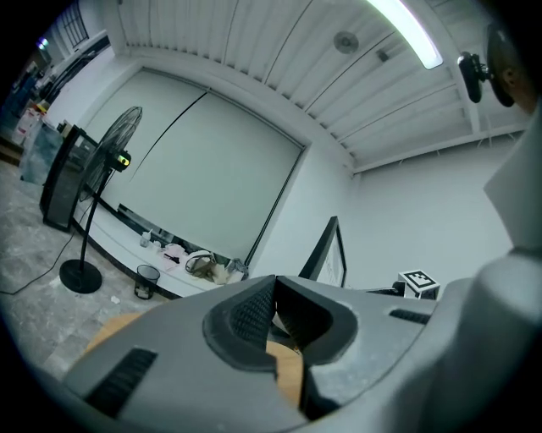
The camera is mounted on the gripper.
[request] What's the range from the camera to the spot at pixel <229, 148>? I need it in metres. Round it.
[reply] approximately 1.46 metres
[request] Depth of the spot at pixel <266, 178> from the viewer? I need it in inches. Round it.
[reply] approximately 65 inches
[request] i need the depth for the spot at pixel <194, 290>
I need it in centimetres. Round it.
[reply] approximately 107 centimetres
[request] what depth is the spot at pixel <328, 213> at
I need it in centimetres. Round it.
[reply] approximately 172 centimetres
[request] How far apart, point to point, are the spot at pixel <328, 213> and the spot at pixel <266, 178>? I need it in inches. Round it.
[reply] approximately 39 inches
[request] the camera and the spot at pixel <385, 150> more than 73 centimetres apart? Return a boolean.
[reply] true
